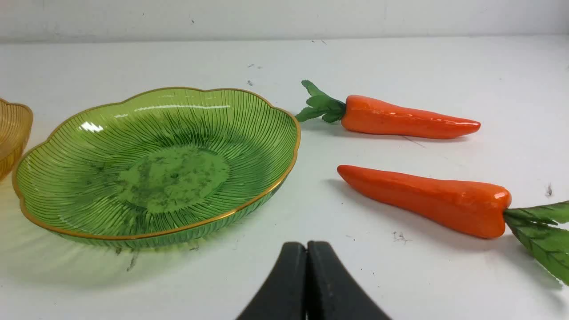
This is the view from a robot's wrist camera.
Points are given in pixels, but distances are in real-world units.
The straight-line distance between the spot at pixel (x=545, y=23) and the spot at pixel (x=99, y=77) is 72.7cm.
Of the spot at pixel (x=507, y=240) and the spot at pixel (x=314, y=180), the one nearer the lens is the spot at pixel (x=507, y=240).
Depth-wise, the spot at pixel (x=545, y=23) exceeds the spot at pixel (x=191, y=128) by 25.0cm.
